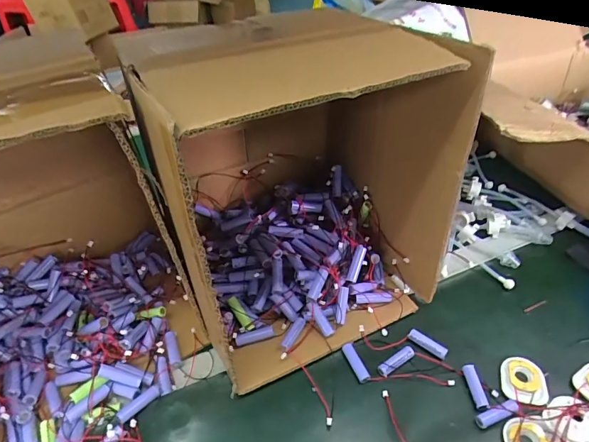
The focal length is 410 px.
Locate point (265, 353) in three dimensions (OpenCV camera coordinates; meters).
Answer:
(-0.037, 0.170, 0.517)

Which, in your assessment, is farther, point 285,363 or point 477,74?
point 285,363

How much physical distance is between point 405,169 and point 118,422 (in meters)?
0.488

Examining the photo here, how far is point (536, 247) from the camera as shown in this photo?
66.0cm

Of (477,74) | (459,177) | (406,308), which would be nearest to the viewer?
(477,74)

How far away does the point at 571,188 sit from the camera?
65.1cm

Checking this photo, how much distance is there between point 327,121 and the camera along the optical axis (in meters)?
0.575

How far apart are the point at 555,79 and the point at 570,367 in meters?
0.686

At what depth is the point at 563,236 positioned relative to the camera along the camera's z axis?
0.664 m

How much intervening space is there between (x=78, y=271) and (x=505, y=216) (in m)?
0.682

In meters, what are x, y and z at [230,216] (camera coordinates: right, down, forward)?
(-0.101, -0.008, 0.645)

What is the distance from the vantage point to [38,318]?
567 mm

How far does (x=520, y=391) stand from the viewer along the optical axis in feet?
1.565

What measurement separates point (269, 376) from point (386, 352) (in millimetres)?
151

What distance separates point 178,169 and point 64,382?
0.379 meters

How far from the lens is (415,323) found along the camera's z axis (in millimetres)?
560

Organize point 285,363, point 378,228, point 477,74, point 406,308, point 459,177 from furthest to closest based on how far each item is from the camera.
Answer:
point 378,228
point 406,308
point 285,363
point 459,177
point 477,74

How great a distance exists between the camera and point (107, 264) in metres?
0.636

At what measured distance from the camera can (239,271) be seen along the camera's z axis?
57.1cm

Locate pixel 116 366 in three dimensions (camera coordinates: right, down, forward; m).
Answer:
(-0.219, 0.180, 0.501)

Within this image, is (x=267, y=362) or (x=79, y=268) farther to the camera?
(x=79, y=268)

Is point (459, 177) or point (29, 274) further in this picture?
point (29, 274)

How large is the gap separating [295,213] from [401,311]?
0.668 ft
